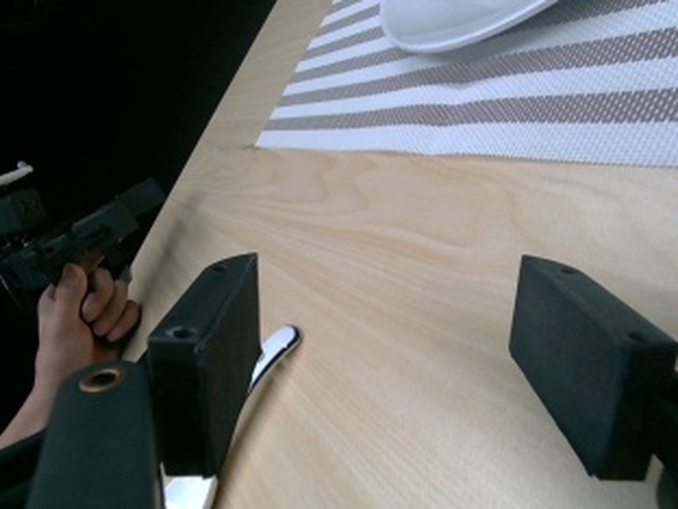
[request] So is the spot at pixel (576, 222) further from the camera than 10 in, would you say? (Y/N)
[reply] N
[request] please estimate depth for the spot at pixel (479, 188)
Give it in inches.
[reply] 7.1 in
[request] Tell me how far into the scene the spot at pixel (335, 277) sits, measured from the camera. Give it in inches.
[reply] 8.9 in
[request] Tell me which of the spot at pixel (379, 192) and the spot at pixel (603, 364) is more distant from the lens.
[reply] the spot at pixel (379, 192)
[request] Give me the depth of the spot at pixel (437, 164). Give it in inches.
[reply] 8.0 in
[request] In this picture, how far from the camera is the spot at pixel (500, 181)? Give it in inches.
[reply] 6.8 in
